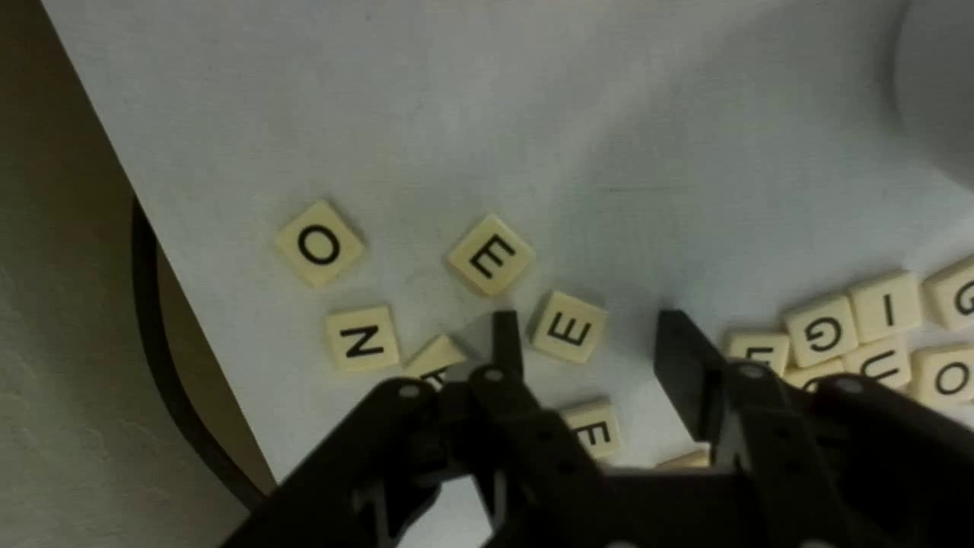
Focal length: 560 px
<question>Quick check: the small tile near (491,256) wider than 0.009 metres?
[A] No
[B] Yes</question>
<answer>B</answer>
<question>In the real world, how wide is the letter block near (819,324) (m)?</question>
<answer>0.018 metres.</answer>
<question>How far into the scene is the small tile near (491,256), counting from the camera?
[A] 0.159 metres
[B] 0.077 metres
[C] 0.327 metres
[D] 0.672 metres</question>
<answer>A</answer>
<question>the depth at the letter block near (819,324)?
[A] 0.037 metres
[B] 0.165 metres
[C] 0.017 metres
[D] 0.078 metres</question>
<answer>B</answer>
